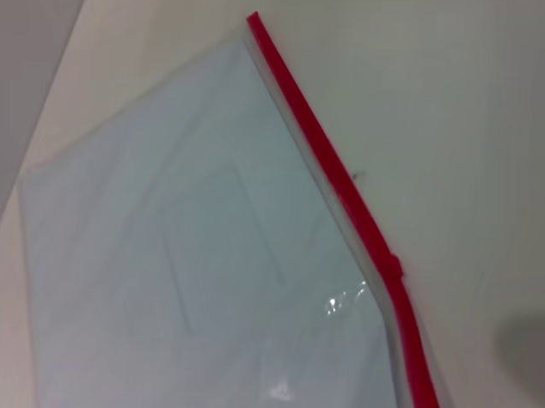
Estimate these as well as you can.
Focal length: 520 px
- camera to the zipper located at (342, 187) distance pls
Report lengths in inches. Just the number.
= 10.8
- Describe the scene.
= A clear or whitish plastic bag with a red strip along one edge lies on a pale surface. The photo is somewhat blurry, with light glinting off the plastic and a grey area in the upper left corner.
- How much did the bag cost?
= The photo doesn't show what the bag cost, so I can't tell.
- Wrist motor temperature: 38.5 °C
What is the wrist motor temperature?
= The wrist motor temperature is 38.5 °C.
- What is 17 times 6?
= It's 102.
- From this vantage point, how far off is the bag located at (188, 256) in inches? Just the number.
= 12.5
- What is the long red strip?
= It looks like the zip closure along the edge of a plastic bag.
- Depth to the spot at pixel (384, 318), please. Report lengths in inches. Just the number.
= 9.5
